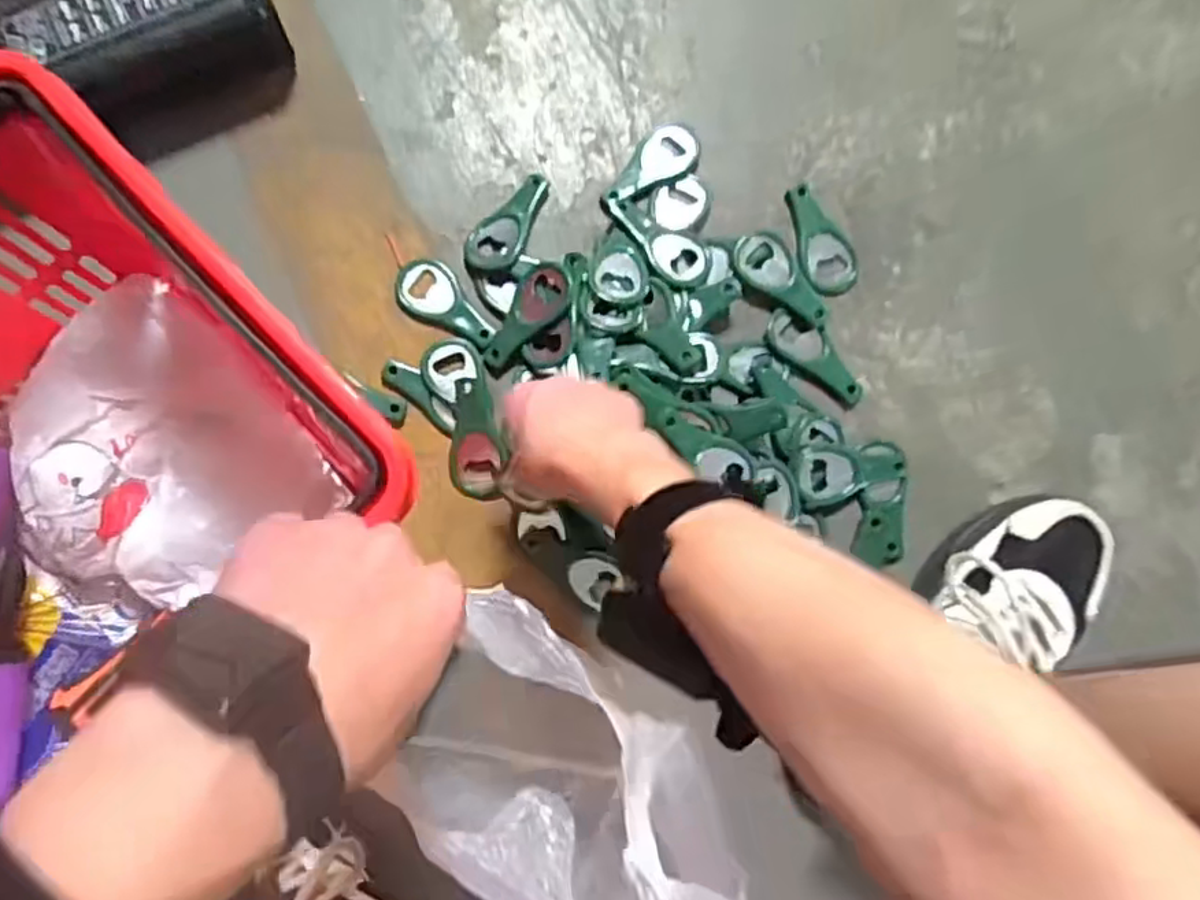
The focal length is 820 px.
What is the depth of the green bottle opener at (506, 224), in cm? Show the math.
Endpoints: (545, 178), (472, 275)
True size ~ 9.8 cm
Size in pixels = sqrt((545 - 472)**2 + (275 - 178)**2) = 121 px
Distance from the camera = focal length * true size / size in pixels = 820 * 9.8 / 121 = 66.4 cm
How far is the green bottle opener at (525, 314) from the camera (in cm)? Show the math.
Endpoints: (566, 274), (485, 363)
True size ~ 9.5 cm
Size in pixels = sqrt((566 - 485)**2 + (363 - 274)**2) = 120 px
Distance from the camera = focal length * true size / size in pixels = 820 * 9.5 / 120 = 64.9 cm
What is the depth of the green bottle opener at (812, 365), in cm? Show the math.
Endpoints: (768, 322), (861, 392)
True size ~ 9.3 cm
Size in pixels = sqrt((861 - 768)**2 + (392 - 322)**2) = 116 px
Distance from the camera = focal length * true size / size in pixels = 820 * 9.3 / 116 = 65.7 cm
